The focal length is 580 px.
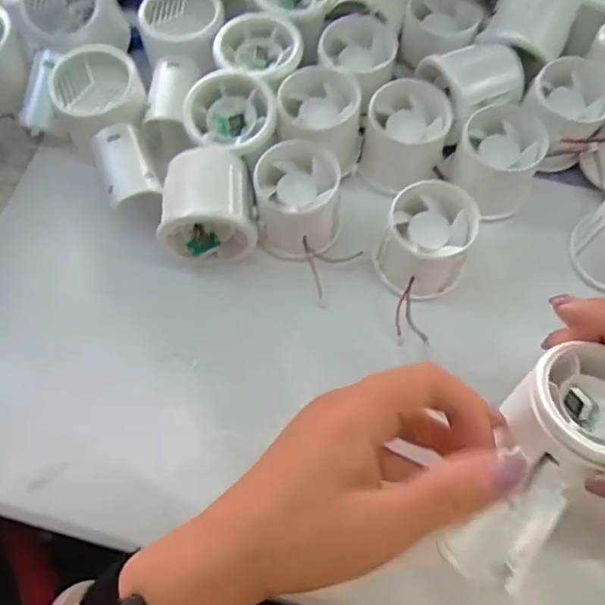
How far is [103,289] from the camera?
353mm

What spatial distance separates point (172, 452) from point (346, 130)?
22.2 centimetres

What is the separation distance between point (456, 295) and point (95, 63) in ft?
0.899

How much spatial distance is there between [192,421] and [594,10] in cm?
37.4

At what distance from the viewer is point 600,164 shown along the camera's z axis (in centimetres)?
36.7

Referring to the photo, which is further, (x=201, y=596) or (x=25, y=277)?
(x=25, y=277)

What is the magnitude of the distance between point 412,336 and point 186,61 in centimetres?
23.5

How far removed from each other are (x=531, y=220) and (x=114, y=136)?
0.896 feet

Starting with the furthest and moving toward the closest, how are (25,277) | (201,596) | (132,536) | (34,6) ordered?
(34,6) > (25,277) > (132,536) > (201,596)

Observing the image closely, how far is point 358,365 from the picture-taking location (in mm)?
348

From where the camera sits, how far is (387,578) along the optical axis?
30.4cm

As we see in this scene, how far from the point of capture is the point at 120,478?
31.5 centimetres

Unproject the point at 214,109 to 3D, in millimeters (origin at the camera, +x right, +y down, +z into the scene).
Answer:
(-56, -123, 368)

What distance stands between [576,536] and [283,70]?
1.083 feet

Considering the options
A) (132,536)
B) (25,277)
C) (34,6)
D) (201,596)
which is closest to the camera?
(201,596)

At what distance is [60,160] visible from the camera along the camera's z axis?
401 mm

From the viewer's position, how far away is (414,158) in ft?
1.196

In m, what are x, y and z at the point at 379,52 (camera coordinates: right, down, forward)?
(0.052, -0.170, 0.394)

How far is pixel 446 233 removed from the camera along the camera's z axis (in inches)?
13.38

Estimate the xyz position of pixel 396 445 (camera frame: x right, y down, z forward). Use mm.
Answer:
(47, 72, 291)

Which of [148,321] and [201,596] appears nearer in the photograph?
[201,596]

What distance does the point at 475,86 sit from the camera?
371mm
